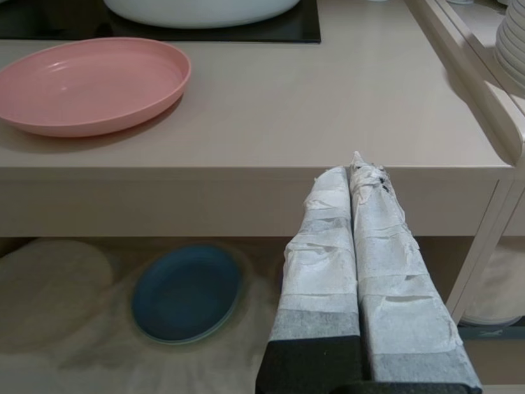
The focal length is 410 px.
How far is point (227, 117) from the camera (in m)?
0.405
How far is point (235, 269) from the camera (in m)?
0.731
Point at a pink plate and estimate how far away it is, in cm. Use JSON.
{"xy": [87, 85], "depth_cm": 43.7}
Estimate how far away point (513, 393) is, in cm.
72.2
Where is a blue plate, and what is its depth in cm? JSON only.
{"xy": [186, 293], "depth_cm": 72.7}
